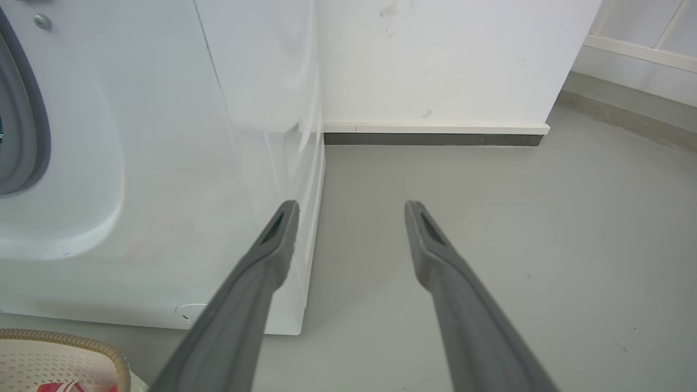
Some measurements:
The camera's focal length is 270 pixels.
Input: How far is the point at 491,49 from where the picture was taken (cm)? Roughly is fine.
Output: Estimated at 65 centimeters.
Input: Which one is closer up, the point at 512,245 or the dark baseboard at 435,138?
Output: The nearer one is the point at 512,245.
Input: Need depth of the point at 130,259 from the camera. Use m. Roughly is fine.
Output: It's roughly 0.27 meters from the lens.
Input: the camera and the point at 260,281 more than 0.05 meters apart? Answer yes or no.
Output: yes
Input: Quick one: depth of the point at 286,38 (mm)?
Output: That's 308 millimeters.
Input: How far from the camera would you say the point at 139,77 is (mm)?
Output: Depth: 144 millimeters.
